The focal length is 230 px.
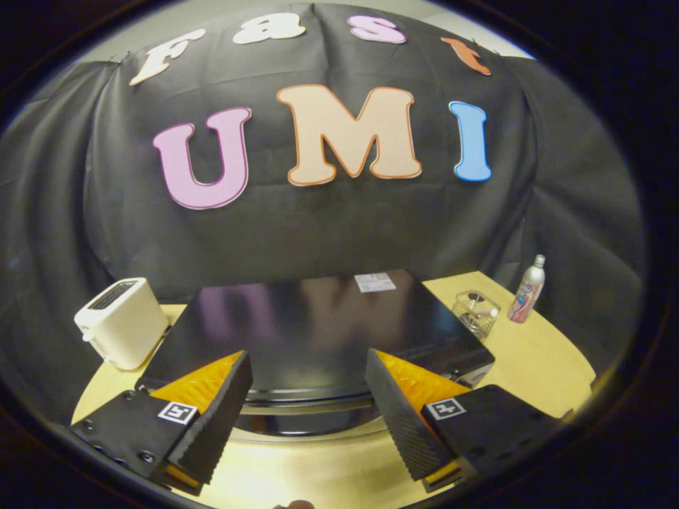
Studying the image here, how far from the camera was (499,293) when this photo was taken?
57.2 cm

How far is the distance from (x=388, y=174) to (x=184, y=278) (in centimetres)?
67.8

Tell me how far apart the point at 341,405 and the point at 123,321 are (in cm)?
43.2

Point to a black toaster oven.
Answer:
(314, 332)

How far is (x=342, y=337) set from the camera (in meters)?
0.205

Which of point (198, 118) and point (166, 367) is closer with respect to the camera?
point (166, 367)

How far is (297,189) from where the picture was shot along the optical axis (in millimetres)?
539

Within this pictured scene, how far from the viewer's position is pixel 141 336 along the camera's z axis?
1.045 ft

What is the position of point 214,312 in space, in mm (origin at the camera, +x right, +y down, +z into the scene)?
(-148, 79, 240)

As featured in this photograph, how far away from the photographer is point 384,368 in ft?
0.365

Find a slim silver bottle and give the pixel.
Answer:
(527,289)

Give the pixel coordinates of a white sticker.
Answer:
(374,282)

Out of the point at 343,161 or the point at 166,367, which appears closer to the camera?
the point at 166,367

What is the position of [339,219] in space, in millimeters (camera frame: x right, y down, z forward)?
(2, -102, 586)

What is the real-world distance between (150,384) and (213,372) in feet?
0.381

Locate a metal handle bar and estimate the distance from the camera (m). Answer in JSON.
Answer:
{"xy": [307, 407], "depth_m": 0.135}

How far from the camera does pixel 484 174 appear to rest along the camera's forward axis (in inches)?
22.98

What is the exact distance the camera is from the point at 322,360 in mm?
178

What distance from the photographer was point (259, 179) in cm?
51.6

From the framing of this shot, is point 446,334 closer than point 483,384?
Yes

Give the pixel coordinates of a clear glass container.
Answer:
(474, 312)

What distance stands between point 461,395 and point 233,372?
113mm

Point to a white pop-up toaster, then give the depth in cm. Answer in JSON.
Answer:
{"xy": [123, 321], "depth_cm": 27.5}
